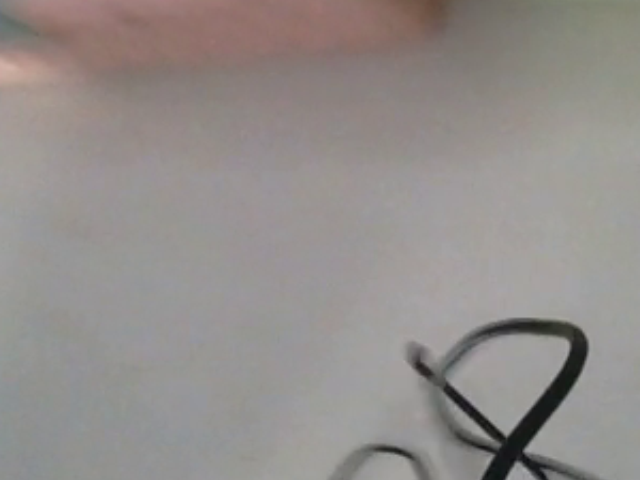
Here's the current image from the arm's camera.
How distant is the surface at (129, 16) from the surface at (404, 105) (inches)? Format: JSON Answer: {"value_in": 2.9}
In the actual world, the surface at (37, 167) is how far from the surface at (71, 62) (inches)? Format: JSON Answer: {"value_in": 2.1}
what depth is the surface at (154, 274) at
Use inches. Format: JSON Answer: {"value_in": 10.6}
